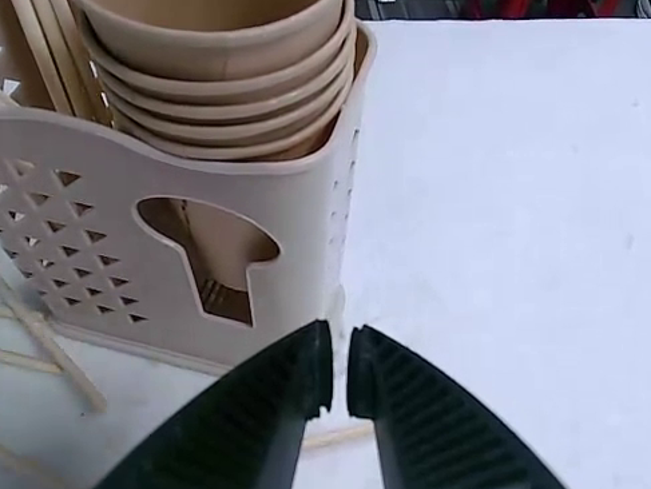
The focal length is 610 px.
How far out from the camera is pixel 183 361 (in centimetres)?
29.3

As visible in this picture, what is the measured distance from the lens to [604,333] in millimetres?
310

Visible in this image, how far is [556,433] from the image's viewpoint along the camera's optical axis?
10.98 inches

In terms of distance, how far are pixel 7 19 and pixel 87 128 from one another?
0.08 meters

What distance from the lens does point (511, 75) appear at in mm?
431

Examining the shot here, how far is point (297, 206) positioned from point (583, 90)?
12.55 inches

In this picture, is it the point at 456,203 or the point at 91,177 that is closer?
the point at 91,177

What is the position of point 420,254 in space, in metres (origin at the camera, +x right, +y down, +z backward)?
(0.053, 0.006, -0.339)

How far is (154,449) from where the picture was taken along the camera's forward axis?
98mm

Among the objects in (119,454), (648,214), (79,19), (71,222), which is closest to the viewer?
(79,19)

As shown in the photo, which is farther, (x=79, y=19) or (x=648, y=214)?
(x=648, y=214)

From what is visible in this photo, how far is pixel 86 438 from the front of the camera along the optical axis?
276 millimetres

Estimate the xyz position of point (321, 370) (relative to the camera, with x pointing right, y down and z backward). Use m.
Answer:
(-0.001, 0.028, -0.137)

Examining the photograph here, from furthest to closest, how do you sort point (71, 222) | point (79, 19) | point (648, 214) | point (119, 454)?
point (648, 214) → point (119, 454) → point (71, 222) → point (79, 19)

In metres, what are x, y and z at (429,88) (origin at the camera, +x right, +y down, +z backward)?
(0.072, -0.108, -0.421)

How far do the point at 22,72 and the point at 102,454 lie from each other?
16.1 cm

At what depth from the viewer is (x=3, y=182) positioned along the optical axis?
199mm

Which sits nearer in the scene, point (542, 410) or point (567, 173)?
point (542, 410)

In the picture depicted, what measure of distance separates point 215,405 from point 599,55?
0.43 m

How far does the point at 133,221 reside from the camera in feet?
0.67

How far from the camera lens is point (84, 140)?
17.3 cm

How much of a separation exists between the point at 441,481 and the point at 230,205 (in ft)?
0.38

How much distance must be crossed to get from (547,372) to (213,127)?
0.702ft
